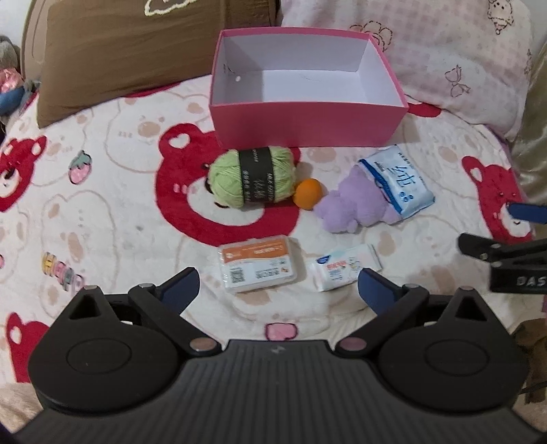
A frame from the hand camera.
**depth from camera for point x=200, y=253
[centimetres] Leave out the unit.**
31.9

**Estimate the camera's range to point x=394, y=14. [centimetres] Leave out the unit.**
33.3

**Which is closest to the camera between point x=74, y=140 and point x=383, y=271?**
point x=383, y=271

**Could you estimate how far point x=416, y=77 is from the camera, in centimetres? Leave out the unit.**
41.2

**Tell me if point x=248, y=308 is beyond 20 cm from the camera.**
yes

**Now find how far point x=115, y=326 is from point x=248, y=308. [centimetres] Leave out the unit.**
25.0

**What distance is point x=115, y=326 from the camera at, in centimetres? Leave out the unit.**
6.0

